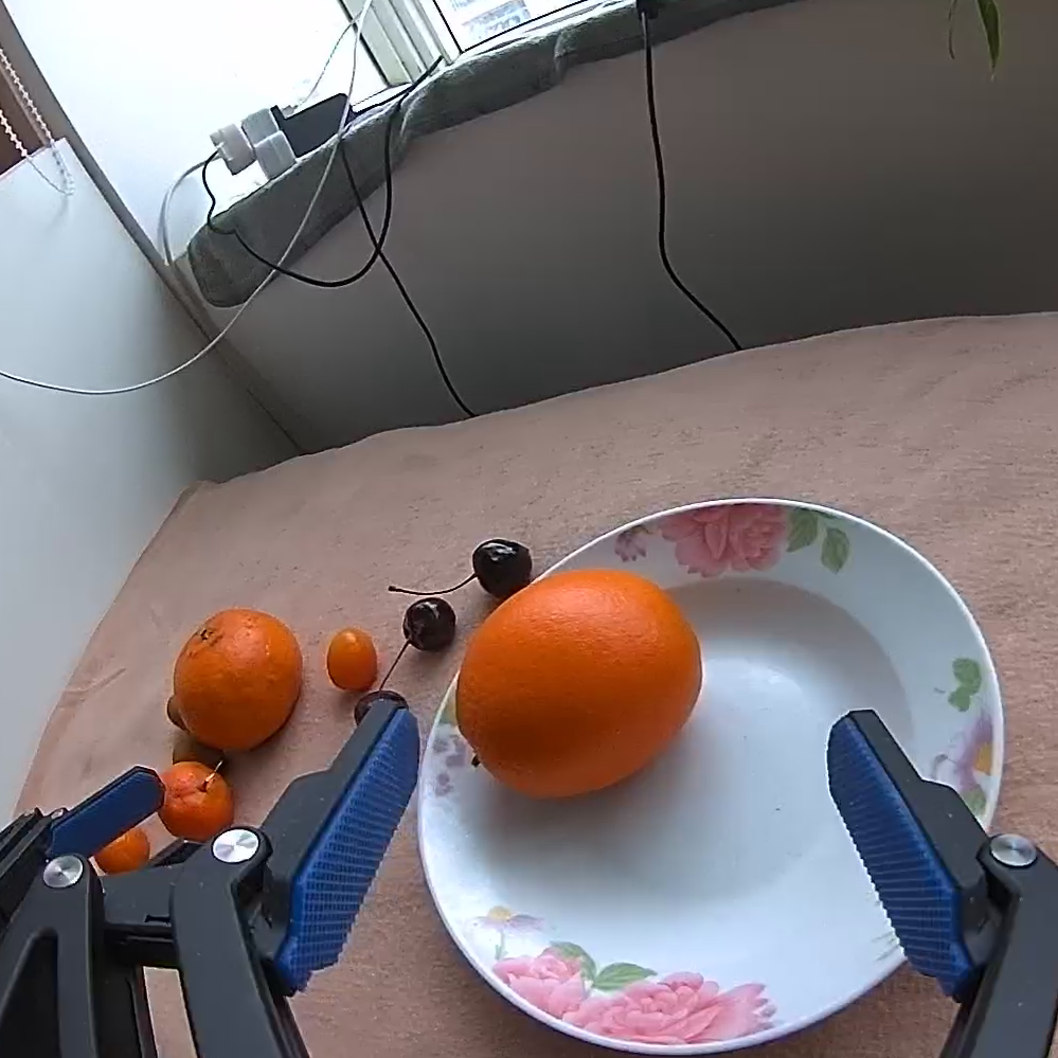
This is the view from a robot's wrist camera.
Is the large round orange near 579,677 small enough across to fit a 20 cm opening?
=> Yes
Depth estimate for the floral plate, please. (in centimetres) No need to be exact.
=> Approx. 17 cm
